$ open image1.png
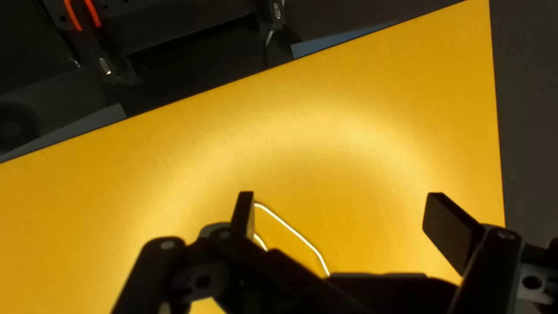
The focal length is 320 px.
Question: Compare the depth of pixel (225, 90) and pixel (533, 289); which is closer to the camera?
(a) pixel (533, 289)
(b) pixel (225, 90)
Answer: a

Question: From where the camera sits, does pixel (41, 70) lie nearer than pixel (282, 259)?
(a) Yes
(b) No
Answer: b

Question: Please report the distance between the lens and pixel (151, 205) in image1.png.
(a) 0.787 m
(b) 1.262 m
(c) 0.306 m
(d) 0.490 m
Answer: d

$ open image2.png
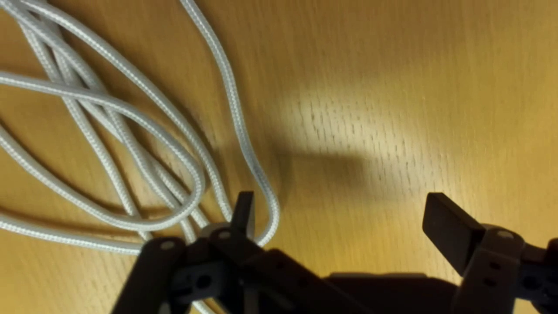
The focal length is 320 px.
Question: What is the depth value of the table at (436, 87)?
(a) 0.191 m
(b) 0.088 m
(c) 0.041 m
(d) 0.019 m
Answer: a

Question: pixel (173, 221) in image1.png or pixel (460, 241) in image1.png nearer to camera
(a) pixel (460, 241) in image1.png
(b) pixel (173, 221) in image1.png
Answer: a

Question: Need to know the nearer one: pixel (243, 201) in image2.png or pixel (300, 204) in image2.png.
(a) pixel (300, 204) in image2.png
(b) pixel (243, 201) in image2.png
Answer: b

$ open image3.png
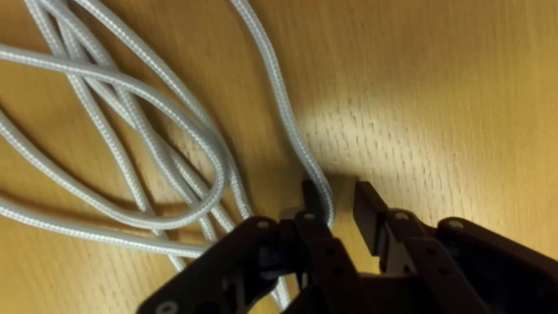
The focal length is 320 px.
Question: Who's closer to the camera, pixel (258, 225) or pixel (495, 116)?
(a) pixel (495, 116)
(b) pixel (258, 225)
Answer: b

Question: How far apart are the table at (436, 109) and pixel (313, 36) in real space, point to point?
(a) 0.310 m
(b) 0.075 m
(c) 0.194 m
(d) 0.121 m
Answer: b

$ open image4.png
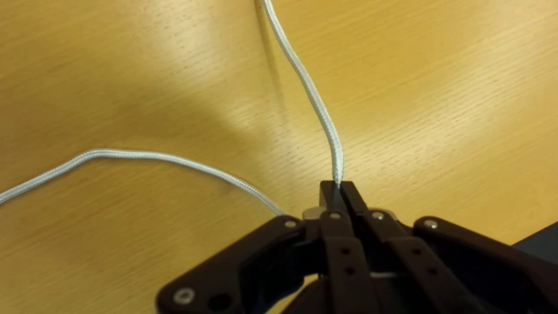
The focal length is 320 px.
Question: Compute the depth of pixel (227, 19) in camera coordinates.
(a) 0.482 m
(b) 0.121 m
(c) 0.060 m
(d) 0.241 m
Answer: d

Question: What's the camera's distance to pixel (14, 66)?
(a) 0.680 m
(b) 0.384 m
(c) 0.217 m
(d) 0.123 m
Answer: c

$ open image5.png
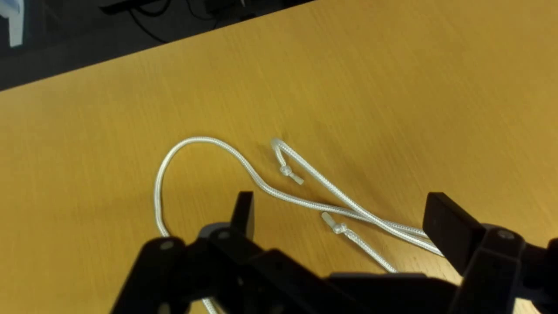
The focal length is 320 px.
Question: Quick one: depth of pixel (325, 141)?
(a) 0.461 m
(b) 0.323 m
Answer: b

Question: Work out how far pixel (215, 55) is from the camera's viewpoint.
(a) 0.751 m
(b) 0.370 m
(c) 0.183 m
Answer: b

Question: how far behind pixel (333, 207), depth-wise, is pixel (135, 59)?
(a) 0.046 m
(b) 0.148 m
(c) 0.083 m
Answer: c

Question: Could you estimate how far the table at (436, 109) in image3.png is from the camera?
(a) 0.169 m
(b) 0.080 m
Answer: a

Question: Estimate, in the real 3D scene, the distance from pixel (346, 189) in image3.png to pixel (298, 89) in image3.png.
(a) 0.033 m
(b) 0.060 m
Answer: b

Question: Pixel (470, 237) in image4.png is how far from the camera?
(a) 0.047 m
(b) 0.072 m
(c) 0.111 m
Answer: c

